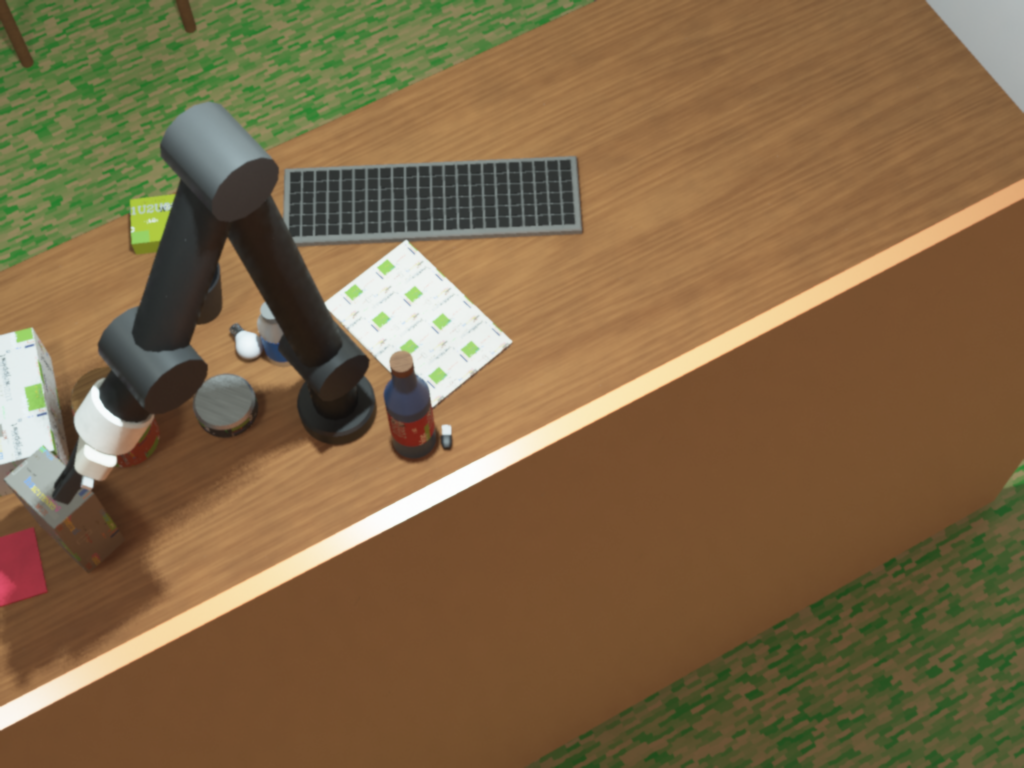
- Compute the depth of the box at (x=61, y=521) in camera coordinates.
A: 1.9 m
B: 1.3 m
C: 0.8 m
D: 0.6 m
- A
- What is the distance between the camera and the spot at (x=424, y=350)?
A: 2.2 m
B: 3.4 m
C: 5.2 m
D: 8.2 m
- A
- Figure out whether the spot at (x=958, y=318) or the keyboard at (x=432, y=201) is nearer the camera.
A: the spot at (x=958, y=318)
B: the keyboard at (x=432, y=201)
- A
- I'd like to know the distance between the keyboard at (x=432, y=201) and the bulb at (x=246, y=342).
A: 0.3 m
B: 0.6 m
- A
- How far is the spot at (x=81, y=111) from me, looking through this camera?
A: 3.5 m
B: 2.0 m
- A
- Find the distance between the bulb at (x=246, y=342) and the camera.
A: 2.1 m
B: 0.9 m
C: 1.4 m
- A
